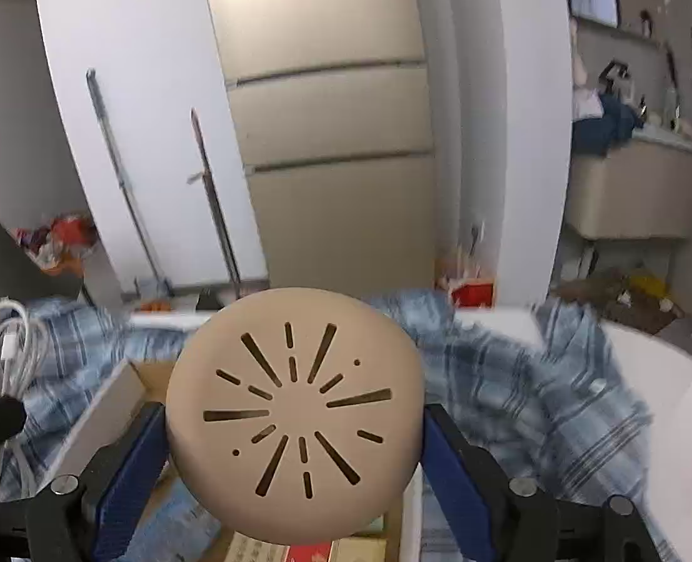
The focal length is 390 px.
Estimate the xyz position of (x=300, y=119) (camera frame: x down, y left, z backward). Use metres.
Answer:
(-0.421, 0.107, -0.931)

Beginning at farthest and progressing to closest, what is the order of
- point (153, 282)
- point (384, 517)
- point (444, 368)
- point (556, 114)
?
point (153, 282) > point (556, 114) > point (444, 368) > point (384, 517)

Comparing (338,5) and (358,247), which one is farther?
(358,247)

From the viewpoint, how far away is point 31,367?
0.134 meters

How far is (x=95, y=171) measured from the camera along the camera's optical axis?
1430 millimetres

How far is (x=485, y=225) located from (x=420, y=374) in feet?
4.479

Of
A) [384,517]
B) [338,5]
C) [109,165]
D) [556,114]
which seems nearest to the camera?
[384,517]

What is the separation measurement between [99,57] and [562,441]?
5.964ft

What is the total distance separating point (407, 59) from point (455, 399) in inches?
34.17

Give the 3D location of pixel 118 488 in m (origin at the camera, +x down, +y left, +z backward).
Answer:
(0.044, 0.047, -0.062)

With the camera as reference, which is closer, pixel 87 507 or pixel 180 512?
pixel 87 507

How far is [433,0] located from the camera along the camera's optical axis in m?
1.172

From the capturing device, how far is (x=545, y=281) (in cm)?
131.3

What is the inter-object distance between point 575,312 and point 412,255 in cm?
81.2

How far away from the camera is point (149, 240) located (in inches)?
64.44

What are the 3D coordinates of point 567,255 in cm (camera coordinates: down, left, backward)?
(-13.8, -110.8, -167.8)

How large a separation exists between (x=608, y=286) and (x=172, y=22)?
2262 millimetres

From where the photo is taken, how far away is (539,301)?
136.0 cm

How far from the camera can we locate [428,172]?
101.6 centimetres

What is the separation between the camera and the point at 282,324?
114mm

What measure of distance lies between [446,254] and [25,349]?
1.585m

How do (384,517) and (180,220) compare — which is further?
(180,220)

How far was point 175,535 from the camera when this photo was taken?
0.565 feet
